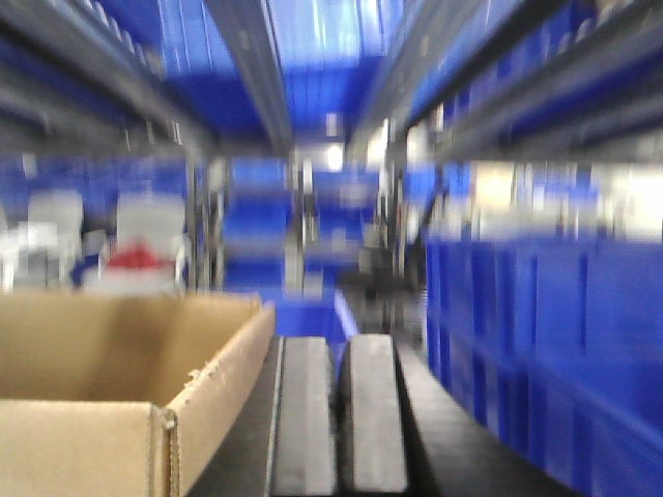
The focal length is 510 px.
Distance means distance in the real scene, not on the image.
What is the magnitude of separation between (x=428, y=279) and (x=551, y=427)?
40.5 cm

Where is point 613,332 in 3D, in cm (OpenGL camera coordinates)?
(39.0, -13.8, -71.0)

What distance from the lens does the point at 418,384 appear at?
9.3cm

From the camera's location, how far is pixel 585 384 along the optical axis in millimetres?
687

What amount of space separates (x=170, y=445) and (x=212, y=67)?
1.978ft

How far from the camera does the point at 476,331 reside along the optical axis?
79.5cm

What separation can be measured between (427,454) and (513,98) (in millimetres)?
751

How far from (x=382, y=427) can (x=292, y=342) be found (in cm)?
2.9

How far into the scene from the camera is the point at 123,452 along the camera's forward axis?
0.220 meters

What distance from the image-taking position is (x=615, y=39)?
51.7cm

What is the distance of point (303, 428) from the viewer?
3.20 inches

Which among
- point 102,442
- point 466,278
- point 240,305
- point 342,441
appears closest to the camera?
point 342,441

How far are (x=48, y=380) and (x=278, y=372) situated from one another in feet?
1.784

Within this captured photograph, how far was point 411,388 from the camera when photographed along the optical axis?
0.302 ft

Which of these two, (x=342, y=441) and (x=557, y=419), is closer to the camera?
(x=342, y=441)

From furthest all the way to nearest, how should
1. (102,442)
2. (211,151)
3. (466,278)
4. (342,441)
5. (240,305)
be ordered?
(211,151), (466,278), (240,305), (102,442), (342,441)

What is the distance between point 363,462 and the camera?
0.076 metres

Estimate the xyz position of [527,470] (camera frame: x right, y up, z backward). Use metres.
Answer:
(0.027, -0.032, -0.069)

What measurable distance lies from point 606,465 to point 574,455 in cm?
5.9

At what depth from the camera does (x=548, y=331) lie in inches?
27.34

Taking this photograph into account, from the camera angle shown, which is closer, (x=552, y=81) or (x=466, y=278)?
(x=552, y=81)

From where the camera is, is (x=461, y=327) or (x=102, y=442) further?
(x=461, y=327)

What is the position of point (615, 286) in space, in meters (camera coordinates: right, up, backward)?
(0.394, -0.074, -0.712)
